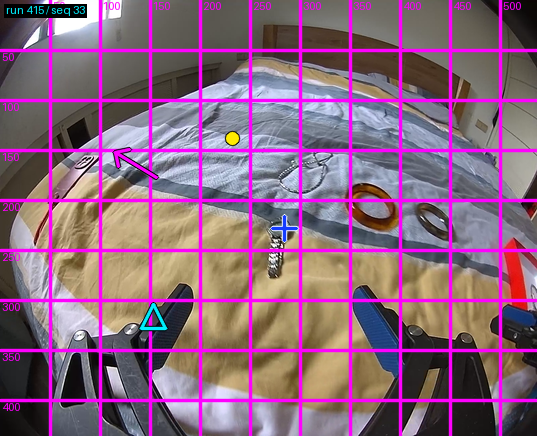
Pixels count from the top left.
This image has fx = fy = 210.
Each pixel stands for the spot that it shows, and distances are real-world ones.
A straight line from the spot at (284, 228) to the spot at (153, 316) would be 16.7 cm long.
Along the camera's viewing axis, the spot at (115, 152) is 32.2 cm out.
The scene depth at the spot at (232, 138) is 36.1 cm.
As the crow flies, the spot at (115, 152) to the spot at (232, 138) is 25.9 cm.
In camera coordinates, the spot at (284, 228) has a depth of 22.4 cm.
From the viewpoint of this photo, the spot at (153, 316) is 7.5 cm away.
